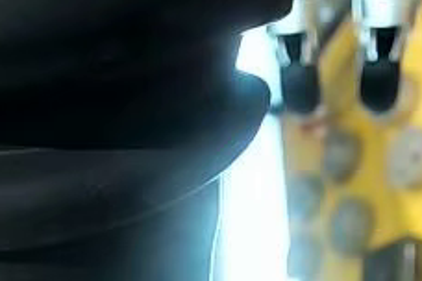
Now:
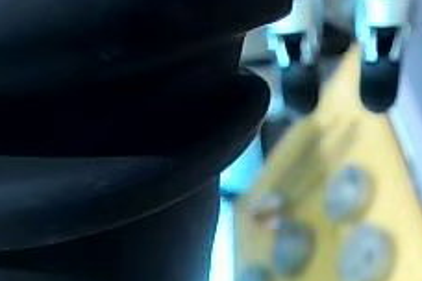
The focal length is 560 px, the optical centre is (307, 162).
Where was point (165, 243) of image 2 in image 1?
on the gripper
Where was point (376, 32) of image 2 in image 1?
on the gripper
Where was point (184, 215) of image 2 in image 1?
on the gripper
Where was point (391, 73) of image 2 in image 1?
on the gripper
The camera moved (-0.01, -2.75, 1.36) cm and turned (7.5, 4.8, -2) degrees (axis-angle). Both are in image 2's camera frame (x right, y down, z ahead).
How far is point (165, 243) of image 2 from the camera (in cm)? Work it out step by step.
Match in image 1: it moves with the camera, so can't triangulate
Depth: about 6.3 cm
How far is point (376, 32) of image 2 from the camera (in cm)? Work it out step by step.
Match in image 1: it moves with the camera, so can't triangulate
Depth: about 17.1 cm
